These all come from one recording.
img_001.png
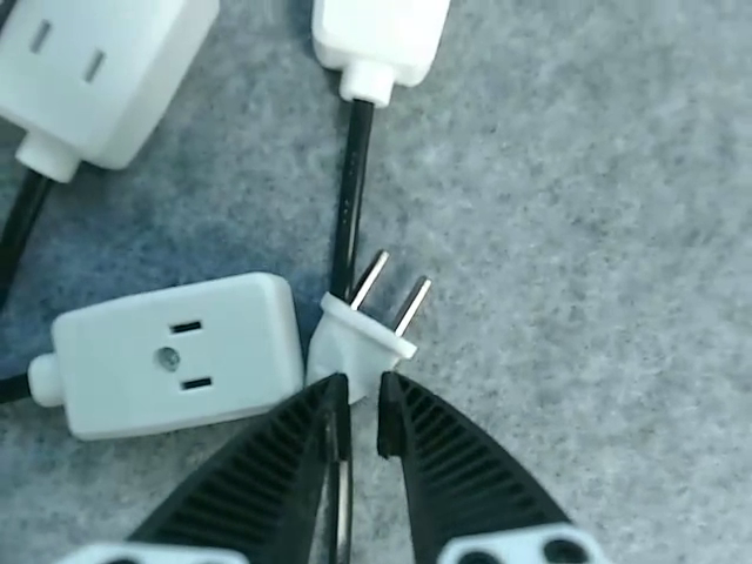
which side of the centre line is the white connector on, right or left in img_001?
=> left
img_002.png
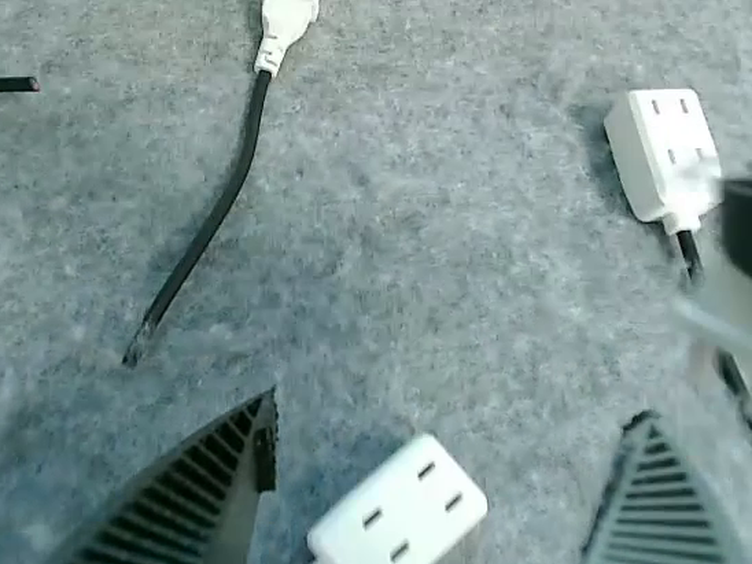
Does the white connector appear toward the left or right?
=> right
